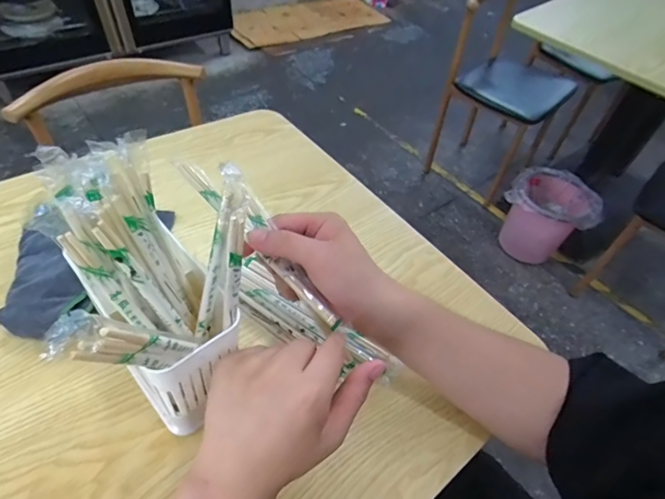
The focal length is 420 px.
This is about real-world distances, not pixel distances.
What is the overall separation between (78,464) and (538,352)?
0.41 m

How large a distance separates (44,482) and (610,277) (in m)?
1.60

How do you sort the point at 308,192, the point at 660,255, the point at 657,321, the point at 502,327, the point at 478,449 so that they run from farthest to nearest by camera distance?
the point at 660,255
the point at 657,321
the point at 308,192
the point at 502,327
the point at 478,449

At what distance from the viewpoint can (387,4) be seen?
2.47 meters

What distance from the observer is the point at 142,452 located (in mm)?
351

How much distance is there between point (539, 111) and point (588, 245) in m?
0.49

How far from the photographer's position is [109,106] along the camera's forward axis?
179.8cm

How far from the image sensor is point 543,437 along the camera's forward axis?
14.27 inches

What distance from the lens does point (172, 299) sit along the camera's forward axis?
0.31 meters

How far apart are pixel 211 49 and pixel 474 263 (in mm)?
1626

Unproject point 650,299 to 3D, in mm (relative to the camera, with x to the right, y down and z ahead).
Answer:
(1019, 160, 1338)

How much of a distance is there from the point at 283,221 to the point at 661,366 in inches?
52.75

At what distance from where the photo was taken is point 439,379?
377mm

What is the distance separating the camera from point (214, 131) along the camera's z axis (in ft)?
2.20

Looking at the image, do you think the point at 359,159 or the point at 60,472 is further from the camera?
the point at 359,159

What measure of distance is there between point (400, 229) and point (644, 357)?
1.09m

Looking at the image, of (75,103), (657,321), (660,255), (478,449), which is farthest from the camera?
(75,103)

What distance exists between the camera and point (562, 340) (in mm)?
1237

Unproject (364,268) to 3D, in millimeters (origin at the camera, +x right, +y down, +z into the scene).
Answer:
(28, 17, 366)

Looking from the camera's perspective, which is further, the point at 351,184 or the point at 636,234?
the point at 636,234

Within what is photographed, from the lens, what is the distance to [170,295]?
1.005ft

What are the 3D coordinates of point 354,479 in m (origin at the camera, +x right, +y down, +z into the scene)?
(0.019, 0.197, 0.358)

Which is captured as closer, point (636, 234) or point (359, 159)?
point (636, 234)
